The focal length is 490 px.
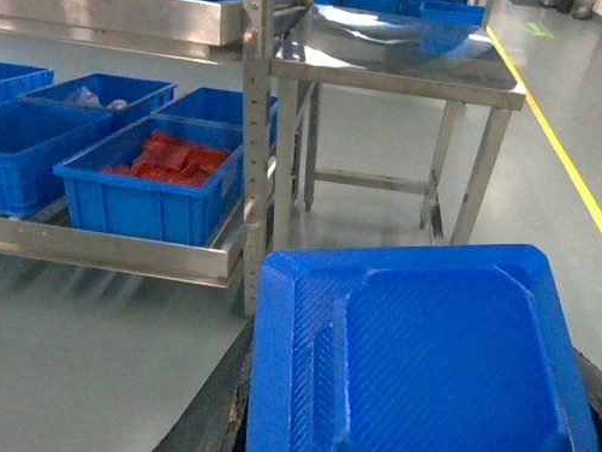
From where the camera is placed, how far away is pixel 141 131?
146.3 cm

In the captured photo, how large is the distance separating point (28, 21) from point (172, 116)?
655 mm

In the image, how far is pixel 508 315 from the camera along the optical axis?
0.065 m

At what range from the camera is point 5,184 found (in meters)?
1.209

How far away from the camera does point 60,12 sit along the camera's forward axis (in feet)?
2.875

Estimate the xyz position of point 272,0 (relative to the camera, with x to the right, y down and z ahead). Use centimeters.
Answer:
(-5.6, -44.4, 95.2)

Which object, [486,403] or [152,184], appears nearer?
[486,403]

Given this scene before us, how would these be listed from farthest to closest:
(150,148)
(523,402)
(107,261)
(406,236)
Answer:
(406,236) > (150,148) > (107,261) > (523,402)

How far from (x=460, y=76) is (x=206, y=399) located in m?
1.088

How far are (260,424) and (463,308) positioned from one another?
0.104ft

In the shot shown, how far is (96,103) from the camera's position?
5.884ft

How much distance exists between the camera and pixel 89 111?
4.991 ft

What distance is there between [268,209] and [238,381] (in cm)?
125.8

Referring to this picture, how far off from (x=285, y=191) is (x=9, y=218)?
692 millimetres

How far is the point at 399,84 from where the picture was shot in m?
1.007

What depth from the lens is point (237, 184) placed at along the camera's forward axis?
1.347 m

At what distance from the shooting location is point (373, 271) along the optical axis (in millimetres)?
68

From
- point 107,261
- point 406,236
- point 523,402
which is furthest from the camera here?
point 406,236

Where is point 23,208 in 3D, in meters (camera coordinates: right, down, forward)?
(-0.671, -0.043, 1.240)

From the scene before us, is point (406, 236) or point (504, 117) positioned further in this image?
point (406, 236)

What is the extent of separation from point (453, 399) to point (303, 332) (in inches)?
0.85

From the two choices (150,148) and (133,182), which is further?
(150,148)

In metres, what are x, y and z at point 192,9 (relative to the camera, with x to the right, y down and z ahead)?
(-0.183, -0.370, 0.836)
